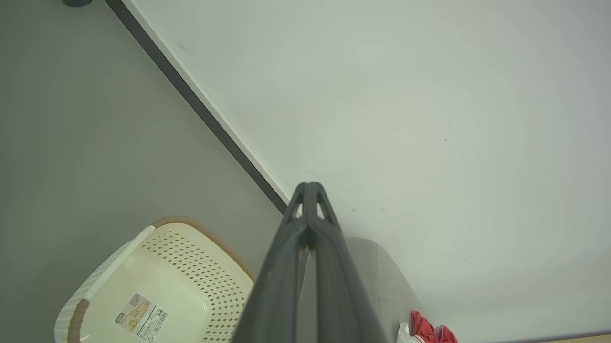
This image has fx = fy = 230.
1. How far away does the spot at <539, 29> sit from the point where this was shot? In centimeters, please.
43.0 centimeters
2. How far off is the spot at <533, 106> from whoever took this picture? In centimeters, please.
51.8 centimeters
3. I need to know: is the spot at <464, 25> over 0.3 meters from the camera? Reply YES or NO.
YES
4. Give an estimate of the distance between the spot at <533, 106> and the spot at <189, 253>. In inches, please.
32.9 inches
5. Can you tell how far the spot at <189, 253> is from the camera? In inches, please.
17.6 inches
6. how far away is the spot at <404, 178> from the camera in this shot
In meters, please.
0.695 meters
